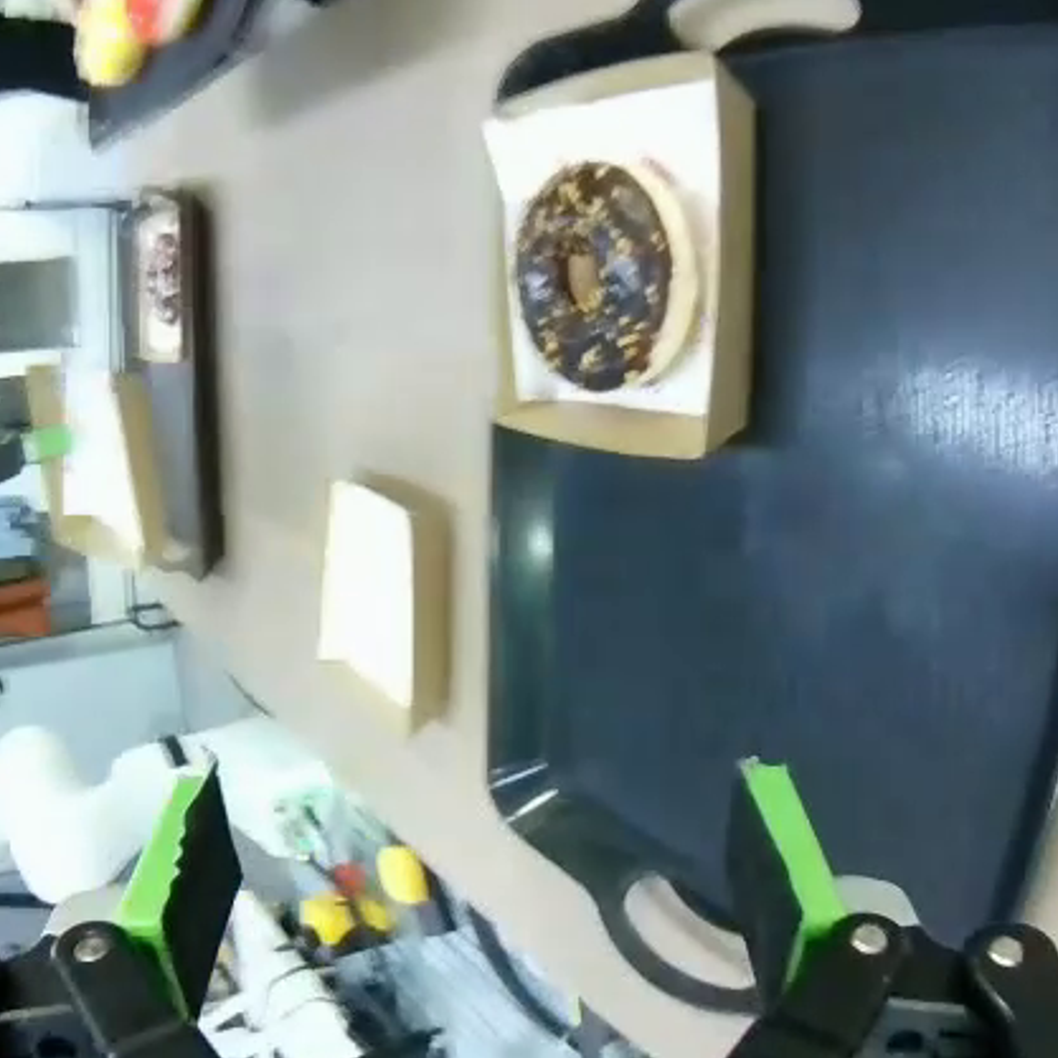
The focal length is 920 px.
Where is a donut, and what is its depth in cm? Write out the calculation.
Pixel: (605, 267)
Edge pixels: (595, 164), (617, 389)
Apparent span = √((617 - 595)² + (389 - 164)²) = 226 px
Physical span ≈ 8.9 cm
Distance from the camera = focal length × physical span / apparent span = 920 × 8.9 / 226 = 36.2 cm
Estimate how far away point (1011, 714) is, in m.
0.255
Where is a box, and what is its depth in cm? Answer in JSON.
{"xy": [678, 115], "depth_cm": 30.6}
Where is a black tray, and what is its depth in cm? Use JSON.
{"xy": [853, 597], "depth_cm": 30.5}
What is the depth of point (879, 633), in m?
0.298
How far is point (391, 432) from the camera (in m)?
0.573
